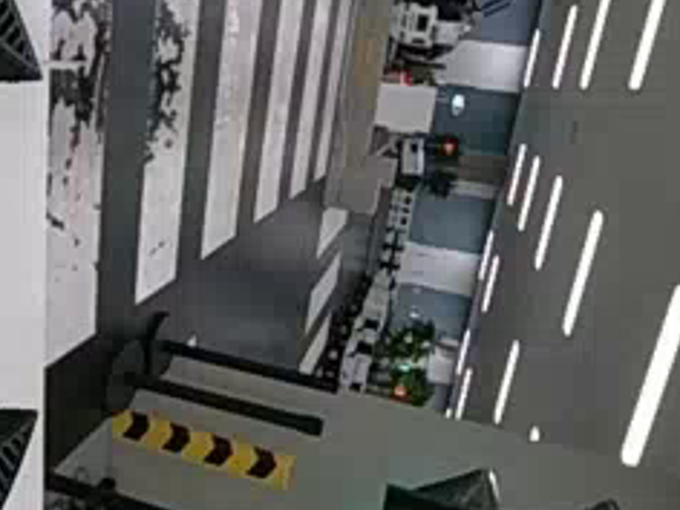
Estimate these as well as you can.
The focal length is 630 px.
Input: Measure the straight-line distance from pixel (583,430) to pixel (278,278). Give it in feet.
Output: It comes to 9.1 feet.
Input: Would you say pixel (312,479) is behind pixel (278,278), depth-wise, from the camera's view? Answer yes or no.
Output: No
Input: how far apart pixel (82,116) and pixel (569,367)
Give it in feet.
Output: Looks like 17.7 feet.
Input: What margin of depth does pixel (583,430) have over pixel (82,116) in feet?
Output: About 11.2 feet further away.
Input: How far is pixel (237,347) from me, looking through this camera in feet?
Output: Its depth is about 14.6 feet.
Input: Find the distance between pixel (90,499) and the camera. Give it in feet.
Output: The depth is 5.7 feet.
